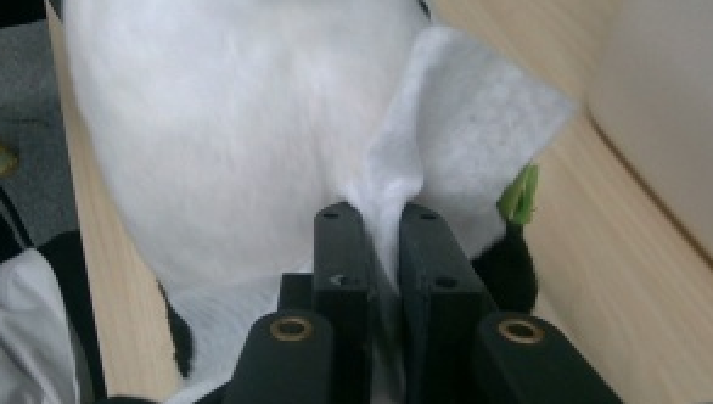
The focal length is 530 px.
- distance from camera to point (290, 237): 13 cm.
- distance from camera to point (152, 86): 13 cm.
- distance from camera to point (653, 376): 26 cm.
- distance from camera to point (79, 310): 38 cm.
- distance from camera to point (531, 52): 38 cm.
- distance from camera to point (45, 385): 34 cm.
